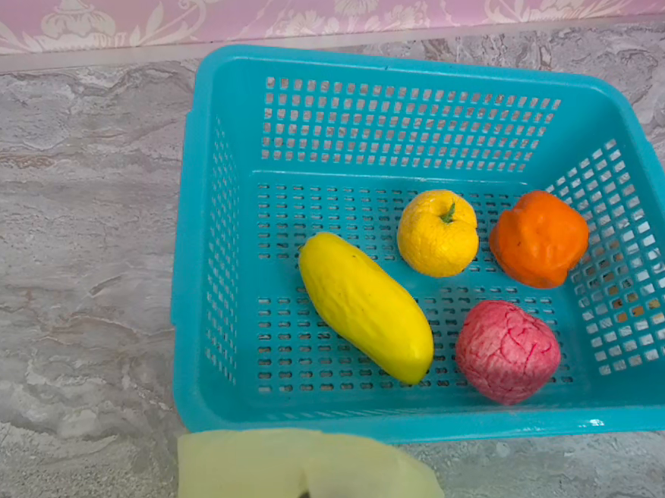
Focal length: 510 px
Which of the long yellow fruit near (366, 307) or the teal basket near (320, 136) would be the wrong answer to 'which is bigger in real life?'
Answer: the long yellow fruit
When grasped by the same hand, would the teal basket near (320, 136) stick out further from the fingers than the small round yellow fruit near (436, 225)?
Answer: yes
If a grasp were aimed at the exact centre of this view, on which side of the gripper would the small round yellow fruit near (436, 225) be, left or right?
Answer: right
